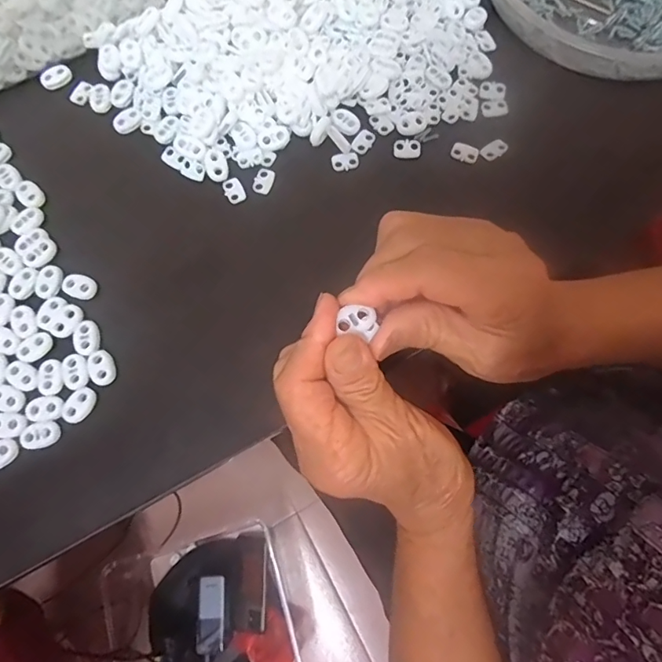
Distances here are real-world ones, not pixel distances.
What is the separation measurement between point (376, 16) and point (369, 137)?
0.10 meters

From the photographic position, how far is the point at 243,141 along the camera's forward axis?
33.2cm

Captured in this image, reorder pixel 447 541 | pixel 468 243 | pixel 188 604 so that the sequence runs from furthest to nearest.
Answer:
1. pixel 188 604
2. pixel 447 541
3. pixel 468 243

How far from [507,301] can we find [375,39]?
254mm

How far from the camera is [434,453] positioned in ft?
0.70

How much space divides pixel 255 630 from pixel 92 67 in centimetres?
93.8

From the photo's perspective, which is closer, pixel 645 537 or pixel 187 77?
pixel 645 537

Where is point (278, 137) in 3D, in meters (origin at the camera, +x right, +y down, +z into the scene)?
(-0.037, -0.137, 0.331)

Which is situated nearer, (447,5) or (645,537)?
(645,537)

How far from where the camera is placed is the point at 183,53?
1.121 feet

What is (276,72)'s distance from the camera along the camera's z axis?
1.075 feet

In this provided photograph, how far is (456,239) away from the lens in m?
0.21

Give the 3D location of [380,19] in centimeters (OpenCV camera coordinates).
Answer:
(3.8, -23.5, 35.0)

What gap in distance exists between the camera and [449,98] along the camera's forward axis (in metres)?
0.34

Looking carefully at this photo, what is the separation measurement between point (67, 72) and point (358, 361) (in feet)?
1.09

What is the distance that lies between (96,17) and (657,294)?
0.43m

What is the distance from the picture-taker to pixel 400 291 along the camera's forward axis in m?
0.20

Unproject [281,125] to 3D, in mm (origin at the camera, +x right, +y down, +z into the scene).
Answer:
(-34, -145, 329)

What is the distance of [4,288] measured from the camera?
1.029 ft

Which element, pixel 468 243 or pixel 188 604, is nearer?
pixel 468 243

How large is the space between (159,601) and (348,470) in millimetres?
910

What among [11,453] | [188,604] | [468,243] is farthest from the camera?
[188,604]

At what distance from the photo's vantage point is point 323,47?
33.9 cm
